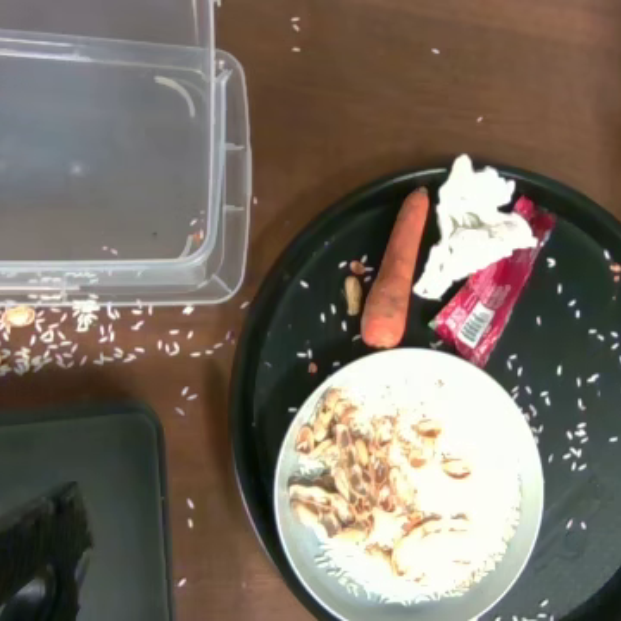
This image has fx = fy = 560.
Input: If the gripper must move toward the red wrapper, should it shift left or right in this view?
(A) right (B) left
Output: (A)
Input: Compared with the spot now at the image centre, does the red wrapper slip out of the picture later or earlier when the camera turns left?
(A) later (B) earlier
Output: (B)
